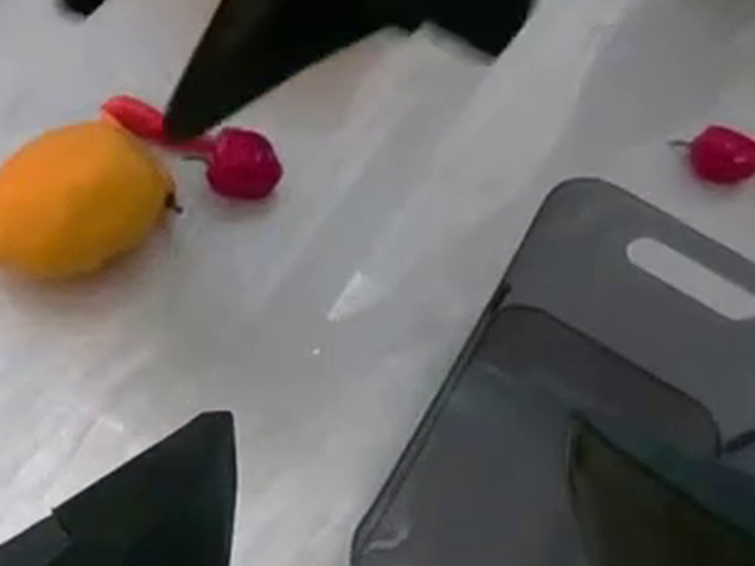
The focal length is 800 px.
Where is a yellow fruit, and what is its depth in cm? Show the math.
Pixel: (77, 200)
Edge pixels: (32, 144), (105, 264)
Apparent size = √((105 − 32)² + (264 − 144)²) = 140 px
Real size ≈ 5.5 cm
Distance = focal length × real size / apparent size = 800 × 5.5 / 140 = 31.4 cm
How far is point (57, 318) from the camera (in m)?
0.335
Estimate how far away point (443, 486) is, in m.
0.327
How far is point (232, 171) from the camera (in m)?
0.364
